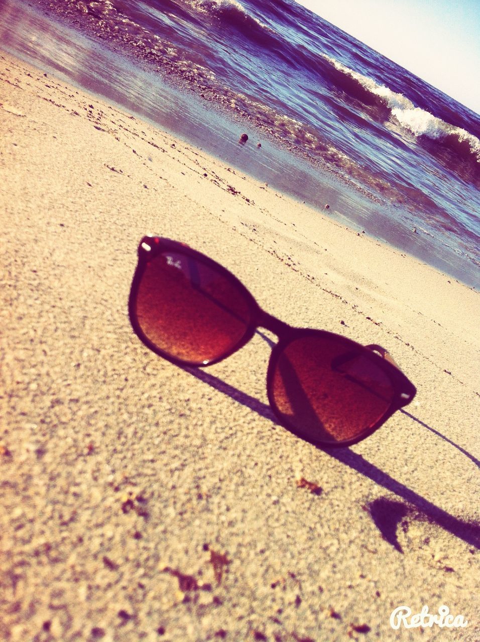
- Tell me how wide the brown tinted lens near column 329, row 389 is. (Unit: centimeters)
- I'd put it at 5cm.
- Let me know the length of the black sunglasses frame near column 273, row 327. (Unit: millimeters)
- close to 133mm
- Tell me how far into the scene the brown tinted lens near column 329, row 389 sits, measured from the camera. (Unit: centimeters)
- I'd estimate 22cm.
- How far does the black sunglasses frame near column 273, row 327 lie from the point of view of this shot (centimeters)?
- Roughly 22cm.
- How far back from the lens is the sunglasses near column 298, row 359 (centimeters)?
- That's 22cm.
